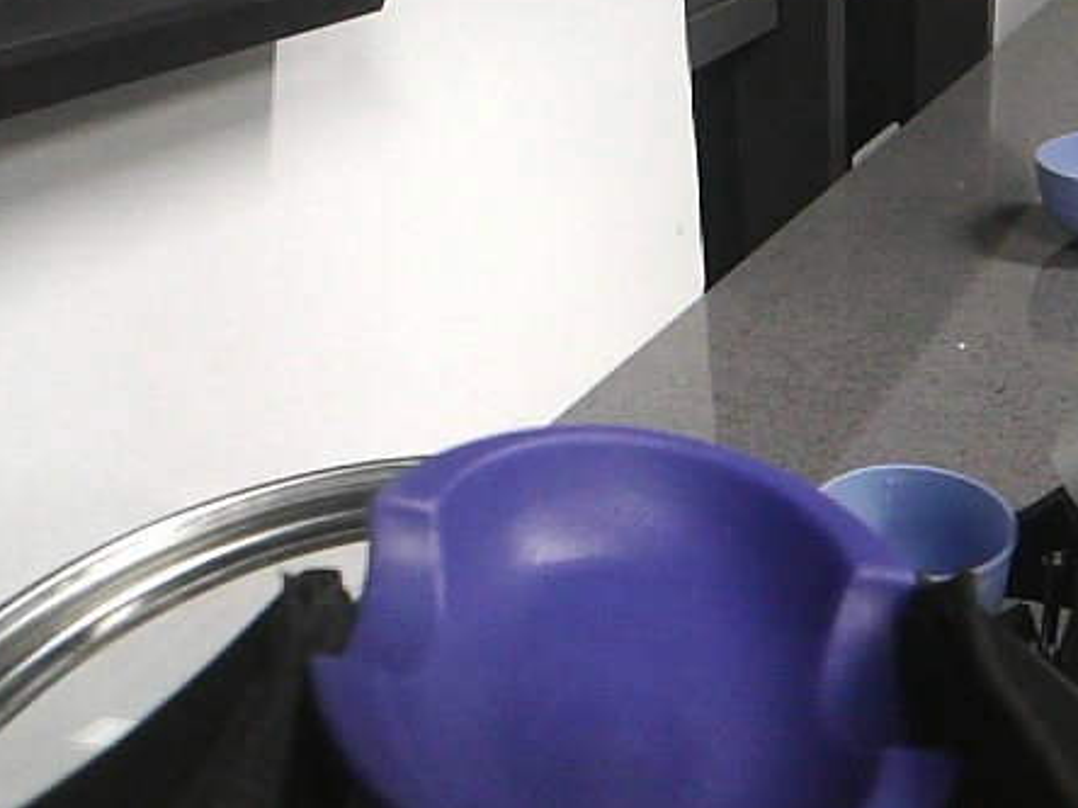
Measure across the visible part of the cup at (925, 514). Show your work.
Physical span ~ 7.7 cm
Edges: (848, 472), (1010, 560)
Span in pixels = sqrt((1010 - 848)**2 + (560 - 472)**2) = 184 px
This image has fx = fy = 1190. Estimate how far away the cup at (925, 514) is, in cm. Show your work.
Depth = focal length * physical span / span in pixels = 1190 * 7.7 / 184 = 49.8 cm
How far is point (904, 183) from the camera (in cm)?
115.4
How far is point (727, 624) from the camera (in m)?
0.12
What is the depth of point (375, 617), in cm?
10.8
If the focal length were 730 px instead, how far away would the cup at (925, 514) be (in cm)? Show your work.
Depth = focal length * physical span / span in pixels = 730 * 7.7 / 184 = 30.5 cm
